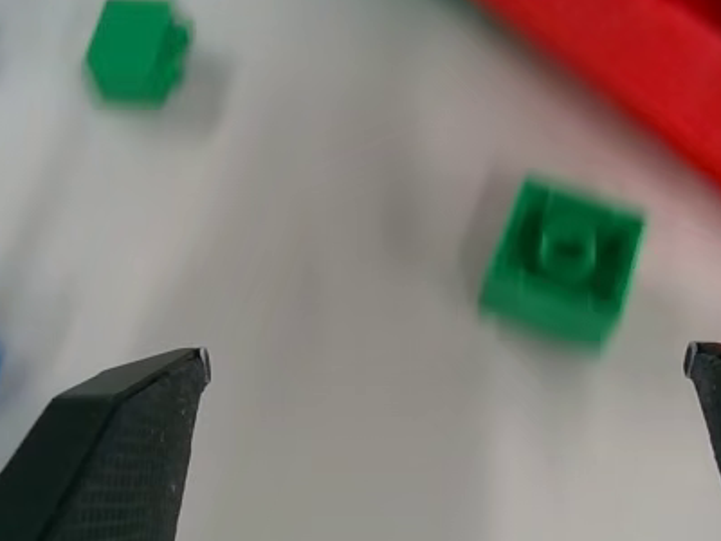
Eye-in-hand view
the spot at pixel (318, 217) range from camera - 20.9 cm
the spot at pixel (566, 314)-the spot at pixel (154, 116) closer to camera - the spot at pixel (566, 314)
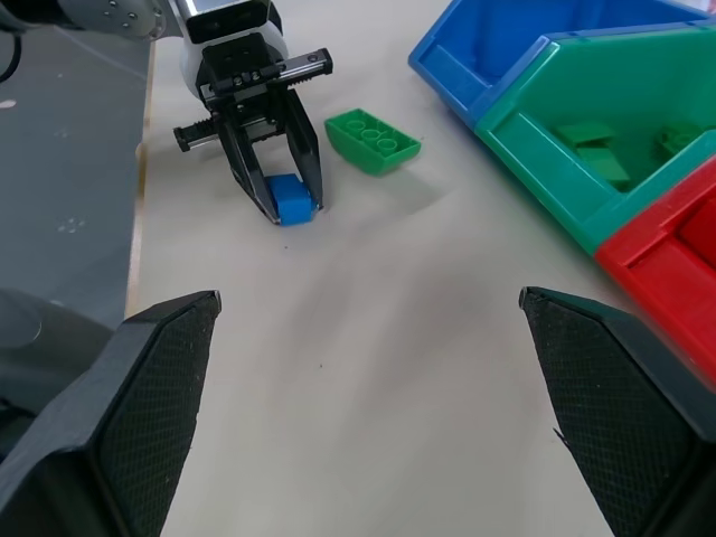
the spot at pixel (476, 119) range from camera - 28.2 cm
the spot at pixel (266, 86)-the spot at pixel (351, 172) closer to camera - the spot at pixel (266, 86)
